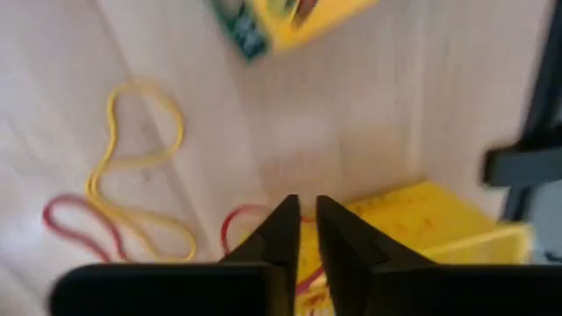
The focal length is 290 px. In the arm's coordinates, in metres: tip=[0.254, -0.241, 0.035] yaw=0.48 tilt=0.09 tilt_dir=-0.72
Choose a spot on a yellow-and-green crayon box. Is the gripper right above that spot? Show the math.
Yellow-and-green crayon box: at (268, 25)
Spot straight below the gripper: (298, 155)
Offset right in the image ≈ -0.014 m
Offset up in the image ≈ 0.065 m
Image right, in the arm's axes = (cos(yaw), sin(yaw)) = (cos(0.48), sin(0.48)) = (0.887, 0.462)
Image up, in the arm's axes = (-sin(yaw), cos(yaw)) = (-0.462, 0.887)
Move = offset right · image right + offset up · image up = -0.014 · (0.887, 0.462) + 0.065 · (-0.462, 0.887) = (-0.042, 0.051) m
Goal = tip + move = (0.254, -0.241) + (-0.042, 0.051) = (0.212, -0.190) m
Distance to move = √((-0.042)² + 0.051²) = 0.066 m
Lined up (within 0.02 m)? 0.066 ≥ 0.02, so no
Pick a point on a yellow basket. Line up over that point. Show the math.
Yellow basket: at (437, 225)
Spot straight below the gripper: (298, 155)
Offset right in the image ≈ 0.065 m
Offset up in the image ≈ -0.021 m
Image right, in the arm's axes = (cos(yaw), sin(yaw)) = (cos(0.48), sin(0.48)) = (0.887, 0.462)
Image up, in the arm's axes = (-sin(yaw), cos(yaw)) = (-0.462, 0.887)
Move = offset right · image right + offset up · image up = 0.065 · (0.887, 0.462) + (-0.021) · (-0.462, 0.887) = (0.067, 0.011) m
Goal = tip + move = (0.254, -0.241) + (0.067, 0.011) = (0.321, -0.230) m
Distance to move = √(0.067² + 0.011²) = 0.068 m
Lined up already (within 0.02 m)? 0.068 ≥ 0.02, so no
